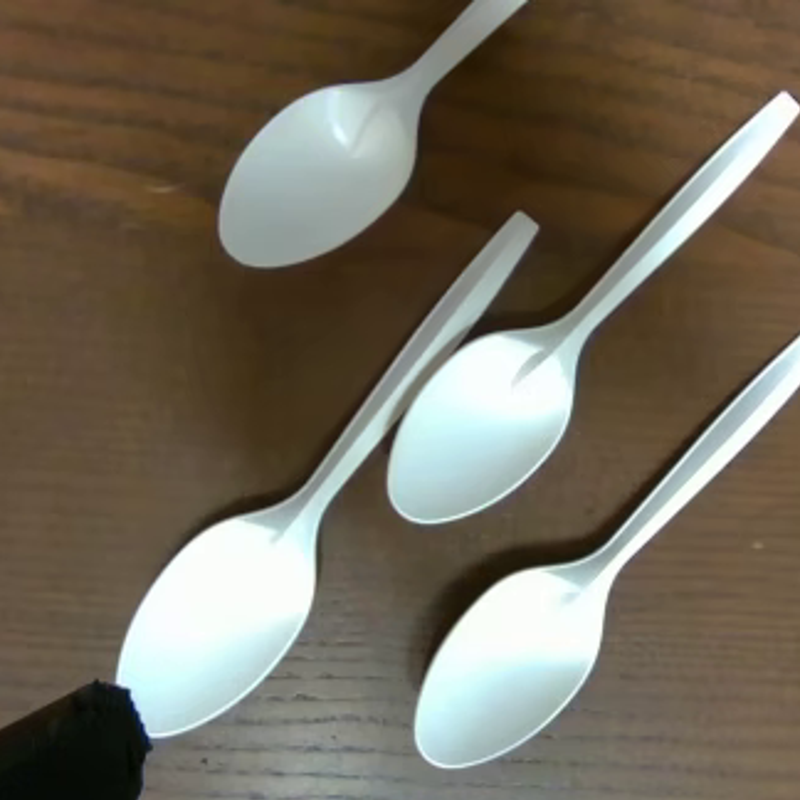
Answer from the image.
Question: If we want the gripper closer to the thin white utensil handle located at x=756, y=406, do we nudge it right or left?
Answer: right

Question: In the camera view, which way is the spoon located at x=482, y=430 from the thin white utensil handle located at x=756, y=406: left or right?
Answer: left

